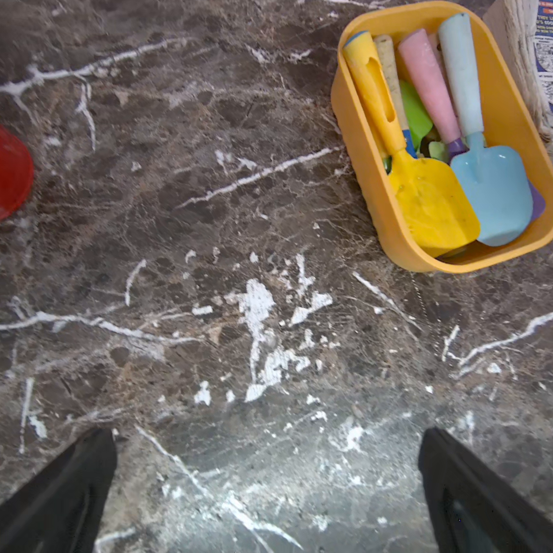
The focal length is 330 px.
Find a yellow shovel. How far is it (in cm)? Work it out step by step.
Pixel: (436, 208)
Opposite edges: (350, 38), (455, 248)
Span in pixels = √((455 − 350)² + (248 − 38)²) = 235 px
Real span ≈ 19.9 cm
Distance = focal length × real span / span in pixels = 330 × 19.9 / 235 = 27.9 cm
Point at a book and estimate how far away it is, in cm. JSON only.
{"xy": [546, 32], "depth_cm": 37.9}
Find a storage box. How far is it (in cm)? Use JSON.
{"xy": [507, 121], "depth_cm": 32.6}
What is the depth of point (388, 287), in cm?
33.0
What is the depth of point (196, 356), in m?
0.30
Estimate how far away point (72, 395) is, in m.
0.28
